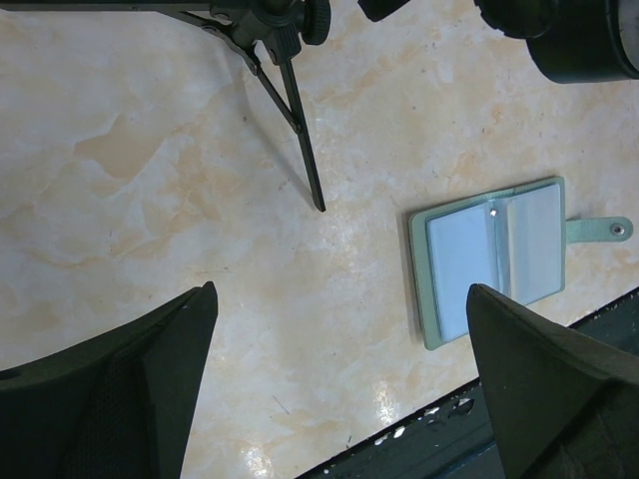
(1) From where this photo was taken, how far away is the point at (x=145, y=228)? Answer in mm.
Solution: ~242 mm
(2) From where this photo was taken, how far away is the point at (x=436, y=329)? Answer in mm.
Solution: ~319 mm
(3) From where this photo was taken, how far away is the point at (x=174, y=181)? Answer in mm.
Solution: ~244 mm
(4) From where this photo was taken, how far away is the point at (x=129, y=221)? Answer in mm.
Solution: ~238 mm
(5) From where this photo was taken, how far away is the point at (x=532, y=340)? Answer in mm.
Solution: ~95 mm
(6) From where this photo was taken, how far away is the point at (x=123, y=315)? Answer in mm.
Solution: ~245 mm
